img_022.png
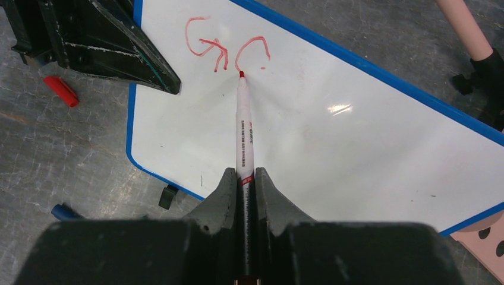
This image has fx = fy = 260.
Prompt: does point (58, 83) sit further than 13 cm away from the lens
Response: Yes

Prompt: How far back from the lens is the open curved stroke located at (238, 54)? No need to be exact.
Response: 18 cm

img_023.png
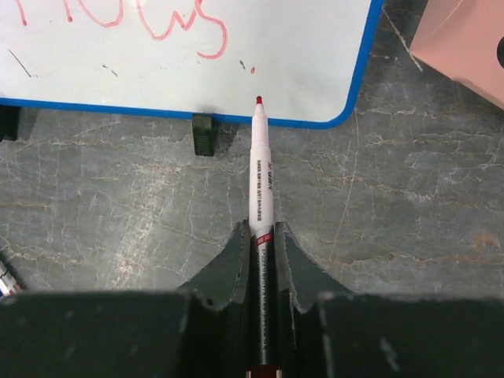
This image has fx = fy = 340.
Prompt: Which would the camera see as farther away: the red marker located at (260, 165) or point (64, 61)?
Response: Point (64, 61)

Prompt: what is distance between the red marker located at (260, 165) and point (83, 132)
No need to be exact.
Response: 17 cm

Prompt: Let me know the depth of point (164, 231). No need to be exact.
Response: 26 cm

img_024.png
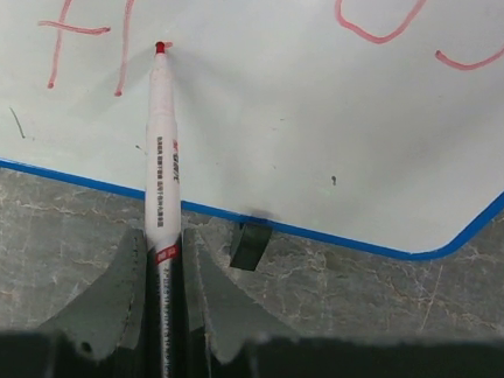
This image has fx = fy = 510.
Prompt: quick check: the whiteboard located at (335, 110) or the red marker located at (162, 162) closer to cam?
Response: The red marker

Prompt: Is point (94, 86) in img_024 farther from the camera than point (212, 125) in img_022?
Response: No

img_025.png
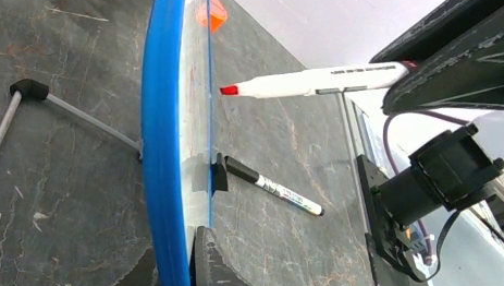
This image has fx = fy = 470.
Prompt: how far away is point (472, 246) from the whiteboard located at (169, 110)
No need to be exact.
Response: 91 cm

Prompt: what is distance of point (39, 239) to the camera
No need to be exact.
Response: 23 cm

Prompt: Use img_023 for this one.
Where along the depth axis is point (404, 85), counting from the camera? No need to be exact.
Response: 25 cm

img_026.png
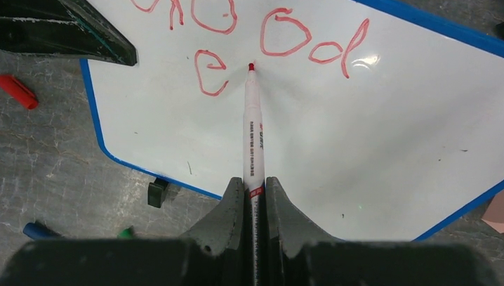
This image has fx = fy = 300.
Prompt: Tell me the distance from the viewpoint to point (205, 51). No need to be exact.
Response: 18 cm

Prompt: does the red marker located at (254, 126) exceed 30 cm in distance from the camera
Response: No

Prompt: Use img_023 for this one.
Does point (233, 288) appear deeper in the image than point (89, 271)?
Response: No

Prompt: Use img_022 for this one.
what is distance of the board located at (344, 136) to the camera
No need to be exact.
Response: 20 cm

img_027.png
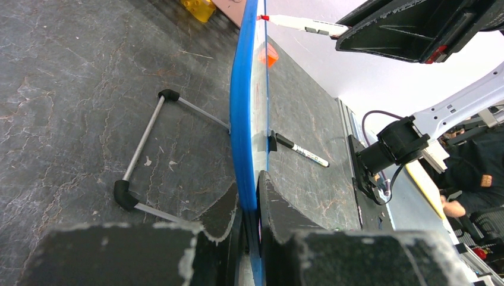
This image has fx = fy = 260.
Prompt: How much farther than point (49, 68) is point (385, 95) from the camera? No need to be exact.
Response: 61 cm

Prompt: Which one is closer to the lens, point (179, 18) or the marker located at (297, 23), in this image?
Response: The marker located at (297, 23)

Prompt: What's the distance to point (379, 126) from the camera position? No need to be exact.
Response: 90 cm

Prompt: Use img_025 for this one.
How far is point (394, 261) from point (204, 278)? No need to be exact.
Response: 50 cm

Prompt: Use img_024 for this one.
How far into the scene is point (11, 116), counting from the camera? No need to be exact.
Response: 21 cm

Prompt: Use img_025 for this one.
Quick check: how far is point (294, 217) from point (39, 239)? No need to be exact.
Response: 27 cm

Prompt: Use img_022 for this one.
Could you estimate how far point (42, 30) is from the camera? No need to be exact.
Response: 17 cm

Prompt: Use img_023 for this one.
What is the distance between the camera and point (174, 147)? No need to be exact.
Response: 26 cm

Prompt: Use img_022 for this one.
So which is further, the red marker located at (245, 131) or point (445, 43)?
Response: Point (445, 43)

